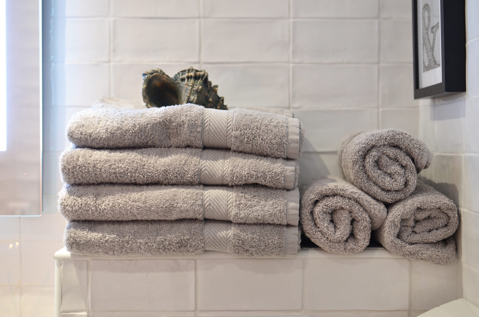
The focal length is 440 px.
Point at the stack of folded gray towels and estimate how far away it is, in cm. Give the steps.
Pixel: (179, 181)
Edge pixels: (62, 177), (296, 183)
Apparent span = sqrt((296 - 62)^2 + (183 - 177)^2) = 234 px
Physical span: about 32.1 cm
Distance from the camera = focal length * physical span / apparent span = 440 * 32.1 / 234 = 60.4 cm
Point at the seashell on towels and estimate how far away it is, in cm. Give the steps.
Pixel: (180, 89)
Edge pixels: (143, 85), (223, 98)
Apparent span = sqrt((223 - 143)^2 + (98 - 85)^2) = 81 px
Physical span: about 12.7 cm
Distance from the camera = focal length * physical span / apparent span = 440 * 12.7 / 81 = 69.0 cm
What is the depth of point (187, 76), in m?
0.678
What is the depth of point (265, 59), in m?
0.801
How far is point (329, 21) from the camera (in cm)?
79.8
